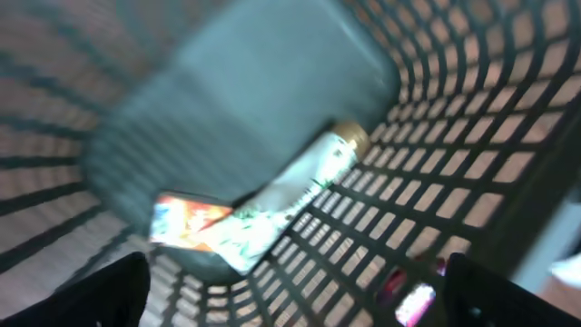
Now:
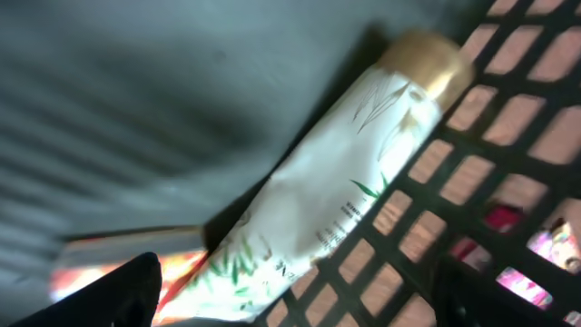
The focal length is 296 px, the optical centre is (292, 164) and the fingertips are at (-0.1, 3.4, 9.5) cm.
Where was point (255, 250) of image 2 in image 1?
[257, 208]
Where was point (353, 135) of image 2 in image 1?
[314, 159]
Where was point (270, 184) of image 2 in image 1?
[270, 184]
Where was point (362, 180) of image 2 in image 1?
[315, 177]
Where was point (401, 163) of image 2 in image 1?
[335, 173]
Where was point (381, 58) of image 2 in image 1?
[331, 129]
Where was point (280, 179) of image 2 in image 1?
[275, 182]
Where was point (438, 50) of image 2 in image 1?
[355, 127]
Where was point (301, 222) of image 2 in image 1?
[282, 199]
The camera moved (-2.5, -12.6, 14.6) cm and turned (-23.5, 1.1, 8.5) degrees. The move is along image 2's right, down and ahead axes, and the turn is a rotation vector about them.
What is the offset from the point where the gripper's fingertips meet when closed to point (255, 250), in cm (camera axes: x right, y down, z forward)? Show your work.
Match in image 1: (257, 208)
Lens distortion: small
With the camera's turn undone = (257, 208) rotated by (23.5, -1.1, -8.5) degrees = (248, 90)
Disparity in y = 90 − 250 = -160 px
Pixels from centre = 90 − 164 = -74 px
Depth = (focal length × move down − pixels from centre × move ahead) ÷ disparity = (296 × (-12.6) − (-74) × 14.6) ÷ (-160) = (-3729.6 − (-1080.4)) ÷ (-160) = -2649.2 ÷ (-160) = 16.6 cm
Right of the camera = (x − centre x) × depth ÷ focal length = (255 − 292) × 16.6 ÷ 296 = -2.1 cm
Down from the camera = (y − centre y) × depth ÷ focal length = (250 − 164) × 16.6 ÷ 296 = 4.8 cm
From the fingertips = (right, down, depth) − fingertips = (-2.1, 4.8, 16.6) − (-0.1, 3.4, 9.5) = (-2.0, 1.4, 7.1) cm
Would closing now pinch that exact spot? no
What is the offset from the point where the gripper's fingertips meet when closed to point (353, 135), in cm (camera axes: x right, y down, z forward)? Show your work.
Match in image 1: (314, 159)
Lens distortion: small
With the camera's turn undone = (314, 159) rotated by (23.5, -1.1, -8.5) degrees = (299, 27)
Disparity in y = 27 − 135 = -108 px
Pixels from centre = 27 − 164 = -137 px
Depth = (focal length × move down − pixels from centre × move ahead) ÷ disparity = (296 × (-12.6) − (-137) × 14.6) ÷ (-108) = (-3729.6 − (-2000.2)) ÷ (-108) = -1729.4 ÷ (-108) = 16.0 cm
Right of the camera = (x − centre x) × depth ÷ focal length = (353 − 292) × 16.0 ÷ 296 = 3.3 cm
Down from the camera = (y − centre y) × depth ÷ focal length = (135 − 164) × 16.0 ÷ 296 = -1.6 cm
From the fingertips = (right, down, depth) − fingertips = (3.3, -1.6, 16.0) − (-0.1, 3.4, 9.5) = (3.4, -5.0, 6.5) cm
Would closing now pinch that exact spot? no
